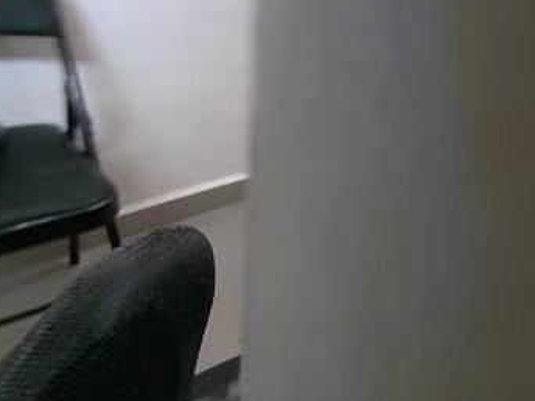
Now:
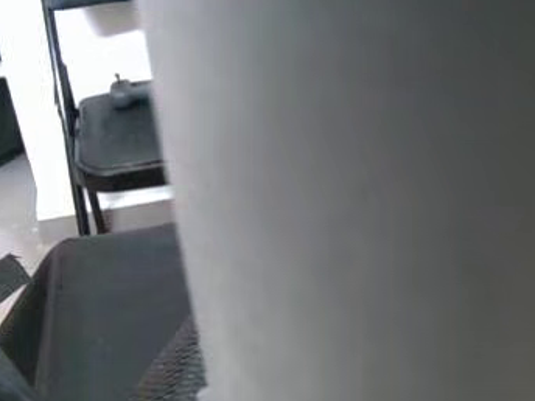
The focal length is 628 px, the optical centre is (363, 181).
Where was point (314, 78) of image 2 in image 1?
out of view
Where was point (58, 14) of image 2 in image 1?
out of view
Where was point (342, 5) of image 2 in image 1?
out of view
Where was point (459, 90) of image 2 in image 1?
out of view
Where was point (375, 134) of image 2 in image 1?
out of view
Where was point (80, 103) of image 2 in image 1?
out of view
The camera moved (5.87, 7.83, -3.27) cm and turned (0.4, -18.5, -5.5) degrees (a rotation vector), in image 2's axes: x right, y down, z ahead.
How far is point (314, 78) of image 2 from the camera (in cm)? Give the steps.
Match in image 1: out of view, so can't triangulate
Depth ~ 4.5 cm
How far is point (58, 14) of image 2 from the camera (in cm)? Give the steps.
Match in image 1: out of view, so can't triangulate
Depth ~ 114.9 cm
